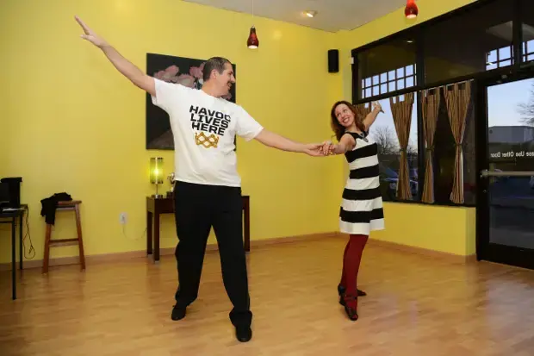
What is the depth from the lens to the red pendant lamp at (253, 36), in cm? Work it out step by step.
Edge pixels: (253, 25), (253, 49)
Actual span across the view ≈ 26.2 cm
Apparent span = 49 - 25 = 24 px
Focal length ≈ 420 px
Depth = focal length * actual span / apparent span = 420 * 26.2 / 24 = 458.5 cm
